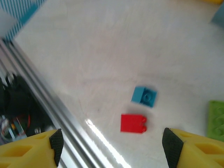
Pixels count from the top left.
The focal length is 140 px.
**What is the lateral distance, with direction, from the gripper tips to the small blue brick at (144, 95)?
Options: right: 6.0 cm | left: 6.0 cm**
right: 6.0 cm

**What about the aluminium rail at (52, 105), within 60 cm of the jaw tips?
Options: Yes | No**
Yes

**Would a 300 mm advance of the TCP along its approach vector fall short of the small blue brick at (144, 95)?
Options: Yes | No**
No

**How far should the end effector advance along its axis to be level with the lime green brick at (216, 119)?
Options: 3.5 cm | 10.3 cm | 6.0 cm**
10.3 cm

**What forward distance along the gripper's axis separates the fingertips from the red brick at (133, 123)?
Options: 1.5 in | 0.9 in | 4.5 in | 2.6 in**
4.5 in

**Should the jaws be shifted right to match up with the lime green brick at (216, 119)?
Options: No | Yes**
Yes

